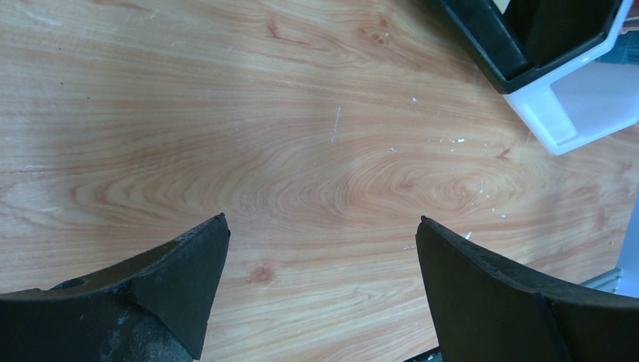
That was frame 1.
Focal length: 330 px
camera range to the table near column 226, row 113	0.168 m
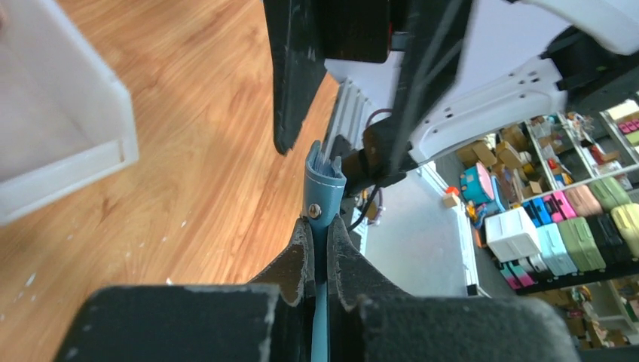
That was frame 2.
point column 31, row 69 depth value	0.282 m
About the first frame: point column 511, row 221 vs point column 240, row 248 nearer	Point column 240, row 248
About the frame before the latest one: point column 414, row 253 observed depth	0.279 m
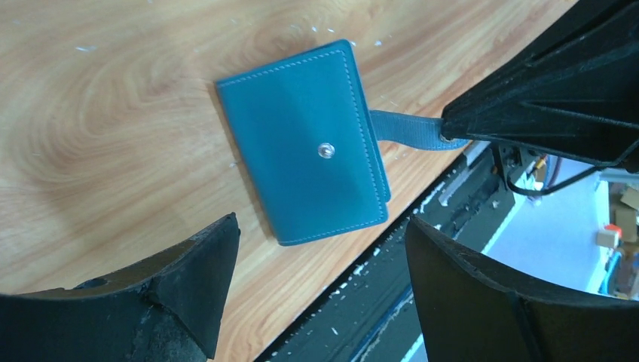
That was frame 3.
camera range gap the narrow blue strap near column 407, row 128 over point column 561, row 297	0.112 m
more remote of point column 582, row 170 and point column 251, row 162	Point column 582, row 170
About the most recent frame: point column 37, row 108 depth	0.137 m
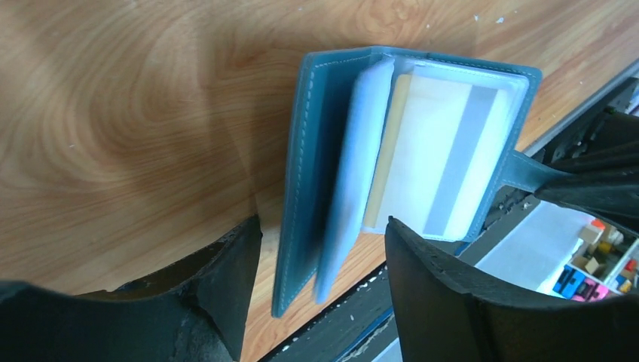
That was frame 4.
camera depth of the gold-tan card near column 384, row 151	0.163 m
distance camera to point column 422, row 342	0.088 m
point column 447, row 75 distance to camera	0.146 m
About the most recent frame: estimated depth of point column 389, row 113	0.154 m
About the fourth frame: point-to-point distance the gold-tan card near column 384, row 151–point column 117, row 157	0.114 m
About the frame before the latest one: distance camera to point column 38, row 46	0.135 m
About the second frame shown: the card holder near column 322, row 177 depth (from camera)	0.126 m
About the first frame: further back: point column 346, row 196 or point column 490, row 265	Point column 346, row 196
